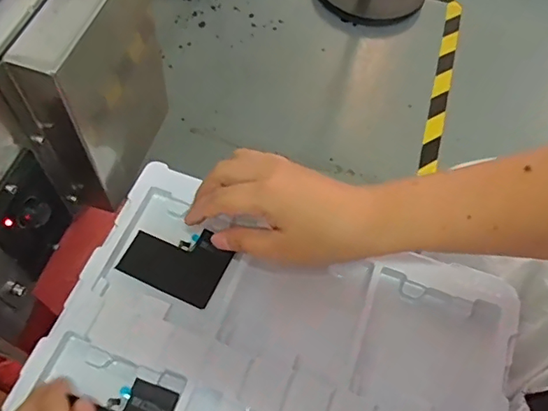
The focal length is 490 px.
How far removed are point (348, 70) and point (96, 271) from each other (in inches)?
42.60

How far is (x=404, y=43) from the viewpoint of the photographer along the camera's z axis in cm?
139.1

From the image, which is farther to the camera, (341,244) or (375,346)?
(375,346)

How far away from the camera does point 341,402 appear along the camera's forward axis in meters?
0.340

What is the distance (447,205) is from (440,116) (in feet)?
3.404

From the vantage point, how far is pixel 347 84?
1295mm

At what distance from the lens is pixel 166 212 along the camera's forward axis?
405 millimetres

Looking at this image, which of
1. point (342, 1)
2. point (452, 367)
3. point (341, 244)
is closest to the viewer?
point (341, 244)

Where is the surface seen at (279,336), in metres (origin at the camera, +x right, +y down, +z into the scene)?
(0.004, 0.095, 0.360)

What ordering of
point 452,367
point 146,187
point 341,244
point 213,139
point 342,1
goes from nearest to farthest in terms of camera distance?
1. point 341,244
2. point 452,367
3. point 146,187
4. point 213,139
5. point 342,1

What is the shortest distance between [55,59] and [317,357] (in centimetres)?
26.0

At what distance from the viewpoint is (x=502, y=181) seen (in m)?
0.311

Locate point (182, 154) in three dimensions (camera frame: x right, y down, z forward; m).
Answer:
(-0.212, -0.118, 1.150)

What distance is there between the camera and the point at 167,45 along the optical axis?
1.324m

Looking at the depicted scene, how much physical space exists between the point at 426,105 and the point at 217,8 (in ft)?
2.124

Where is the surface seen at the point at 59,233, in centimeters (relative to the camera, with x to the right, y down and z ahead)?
(-17.1, 2.3, 39.4)

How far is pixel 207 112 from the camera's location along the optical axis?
1.224m

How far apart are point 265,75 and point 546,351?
1035 mm

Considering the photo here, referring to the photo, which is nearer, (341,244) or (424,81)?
(341,244)

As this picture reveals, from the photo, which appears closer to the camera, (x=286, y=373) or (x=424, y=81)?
(x=286, y=373)

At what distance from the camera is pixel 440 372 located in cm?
35.7

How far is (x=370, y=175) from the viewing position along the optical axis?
3.891ft

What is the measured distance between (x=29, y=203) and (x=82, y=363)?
0.389 ft
